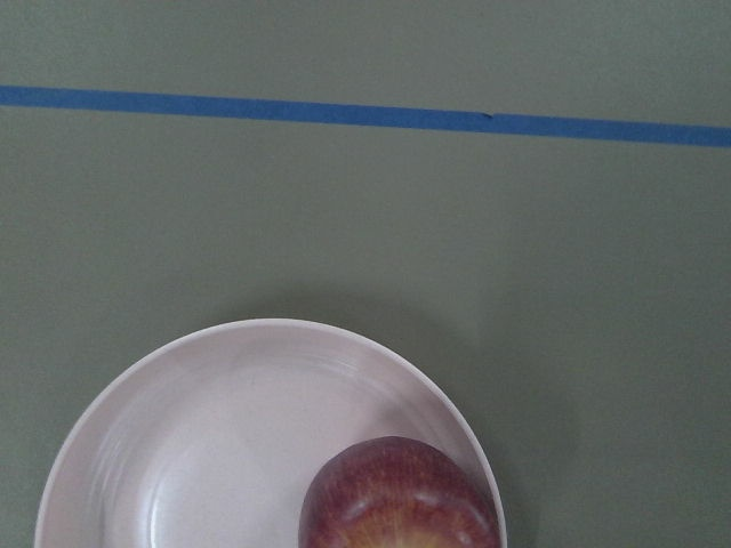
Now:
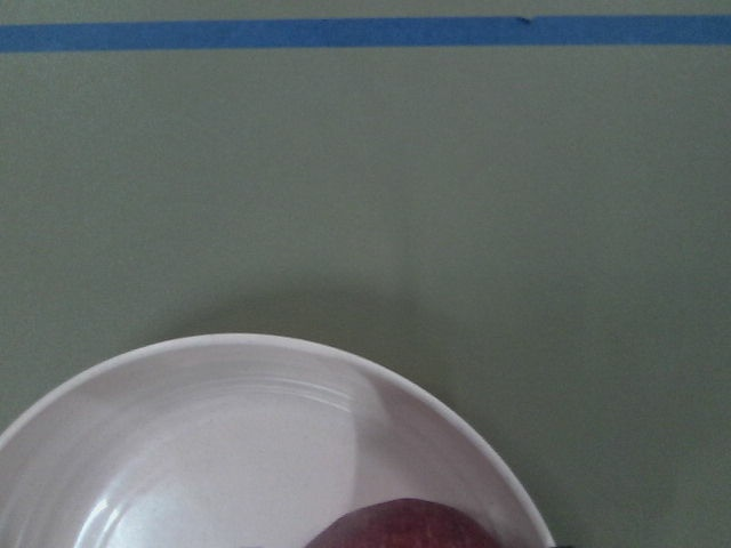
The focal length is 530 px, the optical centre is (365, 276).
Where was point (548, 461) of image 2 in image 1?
[491, 424]
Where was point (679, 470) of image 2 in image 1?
[582, 434]
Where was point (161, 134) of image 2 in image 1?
[228, 177]
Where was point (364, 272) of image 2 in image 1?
[368, 283]
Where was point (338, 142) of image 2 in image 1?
[354, 191]
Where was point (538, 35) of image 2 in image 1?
[497, 126]
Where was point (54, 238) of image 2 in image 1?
[143, 247]
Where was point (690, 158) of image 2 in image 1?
[596, 216]
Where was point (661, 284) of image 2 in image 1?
[574, 303]
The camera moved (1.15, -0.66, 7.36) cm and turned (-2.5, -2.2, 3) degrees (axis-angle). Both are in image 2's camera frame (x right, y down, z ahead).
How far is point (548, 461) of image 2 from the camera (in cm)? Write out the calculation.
Same point in image 1: (491, 424)
Lens distortion: small
Without the rotation = (491, 424) rotated by (2.5, 2.2, -3) degrees = (518, 393)
Disparity in y = 393 - 461 = -68 px
Pixels from centre = 393 - 276 = 117 px
Depth = (focal length · move down - pixels from centre · move ahead) / disparity = (530 · (-0.66) - 117 · 7.36) / (-68) = (-349.8 - 861.12) / (-68) = -1210.92 / (-68) = 17.8 cm
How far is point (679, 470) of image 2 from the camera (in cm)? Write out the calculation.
Same point in image 1: (582, 434)
Lens distortion: small
Without the rotation = (582, 434) rotated by (2.5, 2.2, -3) degrees = (611, 399)
Disparity in y = 399 - 470 = -71 px
Pixels from centre = 399 - 276 = 123 px
Depth = (focal length · move down - pixels from centre · move ahead) / disparity = (530 · (-0.66) - 123 · 7.36) / (-71) = (-349.8 - 905.28) / (-71) = -1255.08 / (-71) = 17.7 cm
